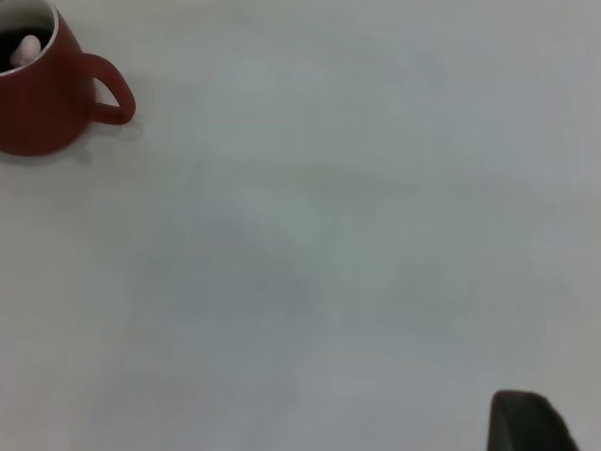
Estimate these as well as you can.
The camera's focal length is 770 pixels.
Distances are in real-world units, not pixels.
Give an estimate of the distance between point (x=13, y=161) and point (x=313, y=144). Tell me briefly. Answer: 22.2 centimeters
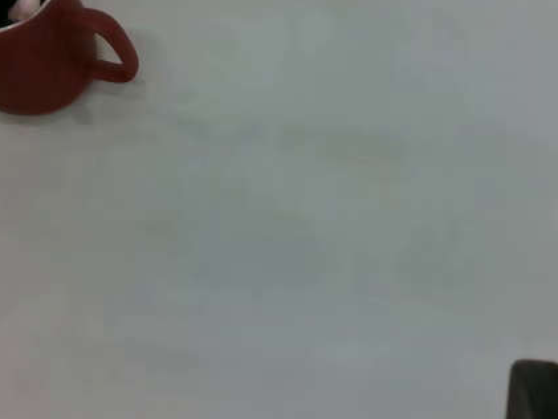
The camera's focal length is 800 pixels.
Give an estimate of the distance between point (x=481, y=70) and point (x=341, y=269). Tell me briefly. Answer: 19.4 centimeters
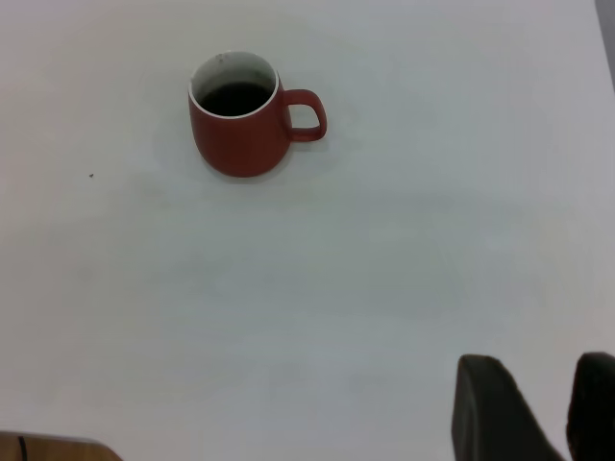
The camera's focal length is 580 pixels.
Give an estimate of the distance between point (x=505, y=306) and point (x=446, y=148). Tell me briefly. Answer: 17.6 centimeters
